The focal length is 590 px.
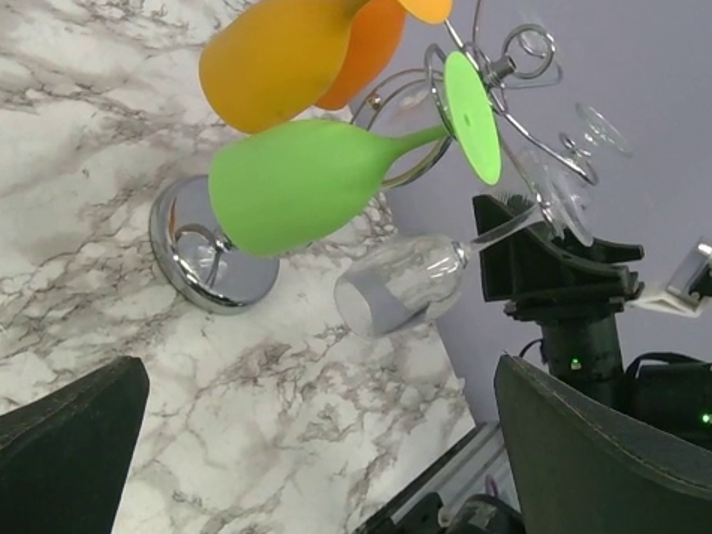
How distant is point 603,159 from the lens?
2.428 ft

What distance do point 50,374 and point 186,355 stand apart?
12.3cm

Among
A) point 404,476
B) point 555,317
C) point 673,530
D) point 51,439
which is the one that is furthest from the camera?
point 404,476

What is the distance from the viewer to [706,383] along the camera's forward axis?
1.368ft

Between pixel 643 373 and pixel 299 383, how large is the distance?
336 millimetres

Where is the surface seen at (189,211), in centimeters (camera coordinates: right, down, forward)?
(-16.3, -5.4, 57.4)

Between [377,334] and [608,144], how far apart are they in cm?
45.4

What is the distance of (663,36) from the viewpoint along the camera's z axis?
681 mm

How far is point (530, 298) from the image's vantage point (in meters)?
0.444

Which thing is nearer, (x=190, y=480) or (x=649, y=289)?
(x=649, y=289)

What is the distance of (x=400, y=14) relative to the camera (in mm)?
449

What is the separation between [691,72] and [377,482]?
22.97 inches

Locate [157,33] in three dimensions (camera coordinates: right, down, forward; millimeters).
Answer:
(-219, -257, 652)

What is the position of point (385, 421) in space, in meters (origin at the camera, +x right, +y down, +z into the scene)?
(0.035, 0.188, 0.707)

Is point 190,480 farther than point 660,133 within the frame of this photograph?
No

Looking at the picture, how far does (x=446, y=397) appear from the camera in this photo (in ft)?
2.701

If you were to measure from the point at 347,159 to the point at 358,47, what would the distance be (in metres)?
0.145

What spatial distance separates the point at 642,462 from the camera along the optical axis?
8.0 centimetres

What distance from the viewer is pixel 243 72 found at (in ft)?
1.295

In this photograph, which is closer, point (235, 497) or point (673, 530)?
point (673, 530)

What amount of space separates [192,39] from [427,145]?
441 mm

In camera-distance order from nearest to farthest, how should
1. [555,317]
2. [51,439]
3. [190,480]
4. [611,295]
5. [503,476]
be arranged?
[51,439] < [611,295] < [555,317] < [190,480] < [503,476]

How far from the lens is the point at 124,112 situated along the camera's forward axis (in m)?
0.579
